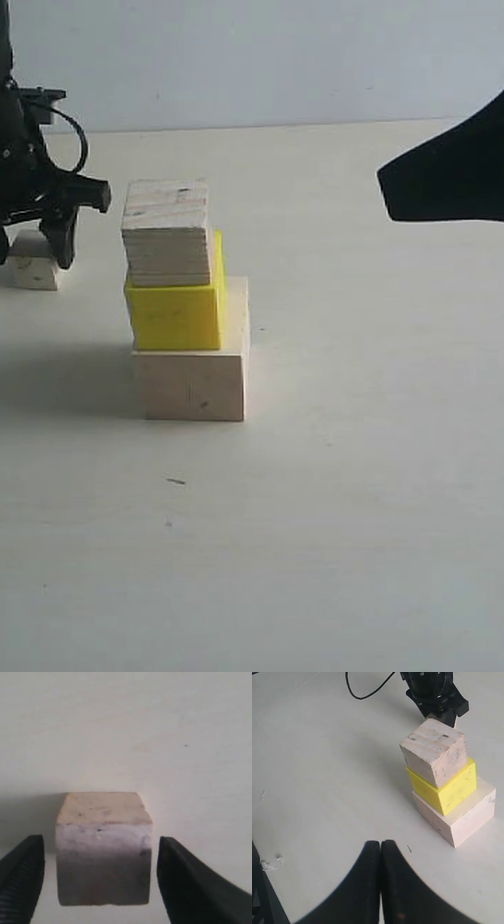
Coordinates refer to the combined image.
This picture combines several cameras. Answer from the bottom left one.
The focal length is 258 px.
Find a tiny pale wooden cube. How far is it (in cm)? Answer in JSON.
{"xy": [105, 848], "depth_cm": 10.4}
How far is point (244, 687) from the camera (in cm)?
12.6
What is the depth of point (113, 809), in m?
0.118
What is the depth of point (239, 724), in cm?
13.1
